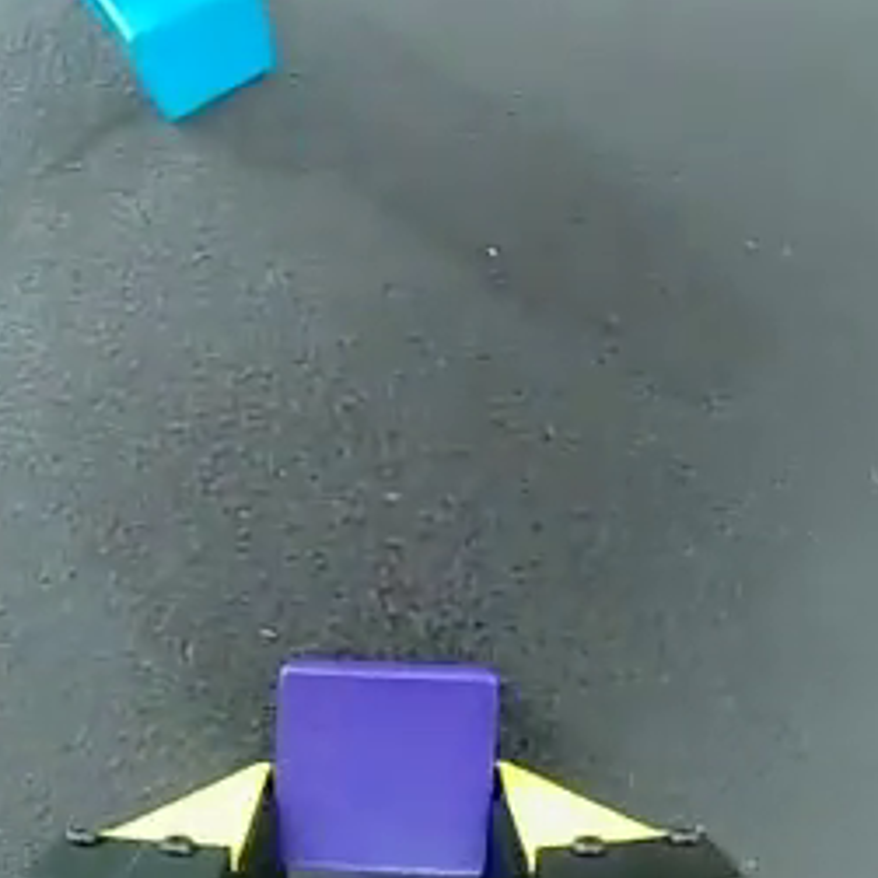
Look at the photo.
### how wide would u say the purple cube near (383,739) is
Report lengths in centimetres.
roughly 2.9 cm

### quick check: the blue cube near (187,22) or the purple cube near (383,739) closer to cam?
the purple cube

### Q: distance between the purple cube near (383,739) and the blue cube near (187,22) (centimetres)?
roughly 14.5 cm

